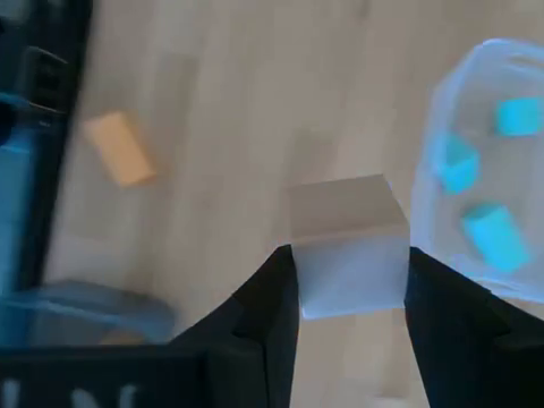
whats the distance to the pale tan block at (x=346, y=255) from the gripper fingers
2 centimeters

